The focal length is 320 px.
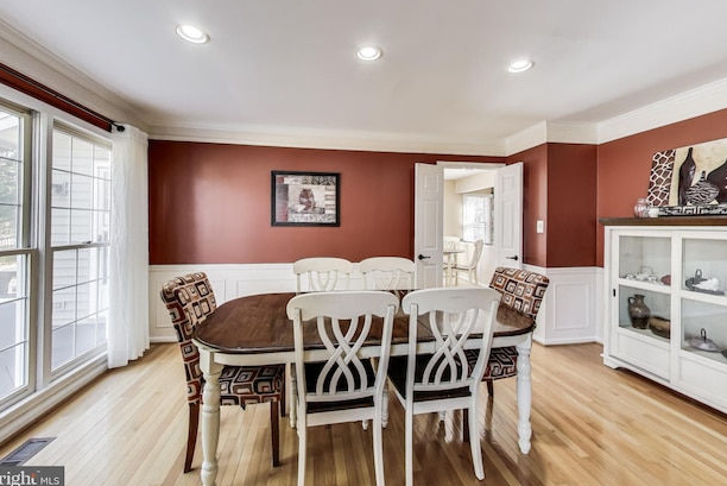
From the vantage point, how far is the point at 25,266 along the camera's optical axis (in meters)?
2.06

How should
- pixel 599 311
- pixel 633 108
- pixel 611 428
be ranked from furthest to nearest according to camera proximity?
pixel 599 311 > pixel 633 108 > pixel 611 428

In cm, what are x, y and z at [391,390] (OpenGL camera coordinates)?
(22, -119, -259)

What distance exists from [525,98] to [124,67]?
307 cm

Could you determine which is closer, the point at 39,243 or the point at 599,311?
the point at 39,243

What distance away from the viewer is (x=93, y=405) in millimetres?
2254

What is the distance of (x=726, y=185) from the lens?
235 cm

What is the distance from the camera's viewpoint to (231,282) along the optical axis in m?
3.53

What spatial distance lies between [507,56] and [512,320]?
164 cm

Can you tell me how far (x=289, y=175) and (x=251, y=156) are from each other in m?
0.46

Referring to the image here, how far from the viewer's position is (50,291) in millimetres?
2180

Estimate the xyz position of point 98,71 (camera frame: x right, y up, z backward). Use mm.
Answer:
(-1906, 1229, -2272)

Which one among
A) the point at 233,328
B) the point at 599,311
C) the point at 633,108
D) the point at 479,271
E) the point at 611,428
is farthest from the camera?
the point at 479,271

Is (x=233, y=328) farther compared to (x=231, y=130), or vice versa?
(x=231, y=130)

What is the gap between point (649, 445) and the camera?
1863 mm

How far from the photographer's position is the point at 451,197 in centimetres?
791

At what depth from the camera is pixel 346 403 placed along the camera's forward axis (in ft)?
5.02

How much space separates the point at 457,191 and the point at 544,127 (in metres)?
4.45

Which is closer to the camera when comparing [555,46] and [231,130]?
[555,46]

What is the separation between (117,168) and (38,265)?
105 cm

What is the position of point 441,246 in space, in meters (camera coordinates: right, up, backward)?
(0.94, -0.04, -3.87)

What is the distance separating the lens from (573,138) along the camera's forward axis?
133 inches

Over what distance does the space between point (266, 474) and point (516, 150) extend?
396cm
